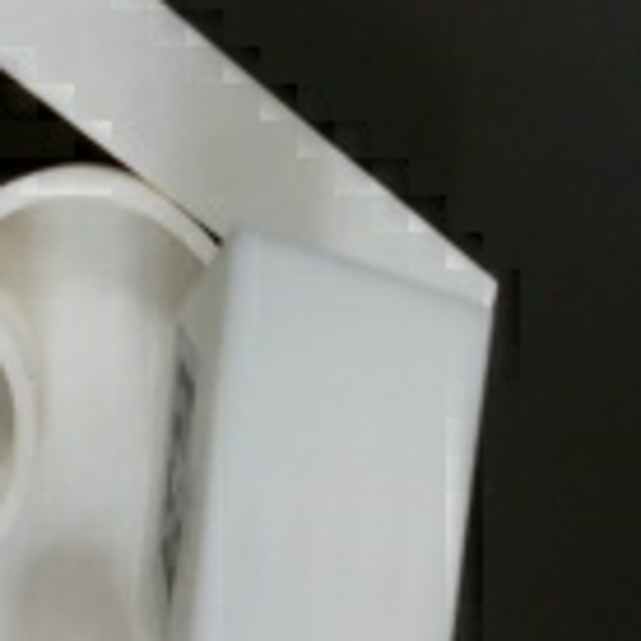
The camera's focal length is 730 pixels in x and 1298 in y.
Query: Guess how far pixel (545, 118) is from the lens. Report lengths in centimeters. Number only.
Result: 20.5
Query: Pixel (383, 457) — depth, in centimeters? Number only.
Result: 9.8
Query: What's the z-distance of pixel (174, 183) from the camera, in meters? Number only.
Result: 0.157
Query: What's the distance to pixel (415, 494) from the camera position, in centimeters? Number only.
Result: 9.9
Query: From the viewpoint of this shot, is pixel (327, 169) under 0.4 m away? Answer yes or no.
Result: Yes.
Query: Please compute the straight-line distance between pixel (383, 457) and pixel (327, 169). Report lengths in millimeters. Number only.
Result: 72
